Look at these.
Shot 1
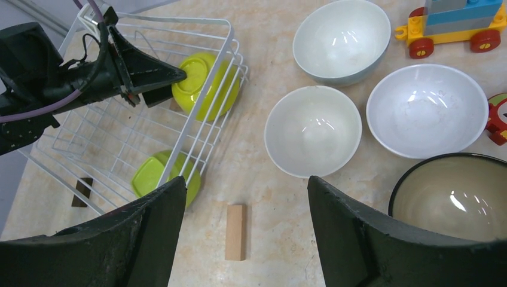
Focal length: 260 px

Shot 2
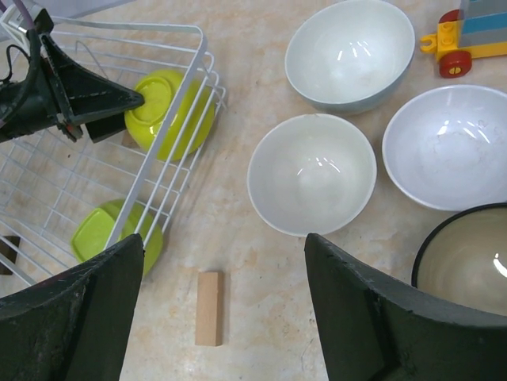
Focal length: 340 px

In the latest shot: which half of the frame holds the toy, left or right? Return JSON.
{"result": "right"}
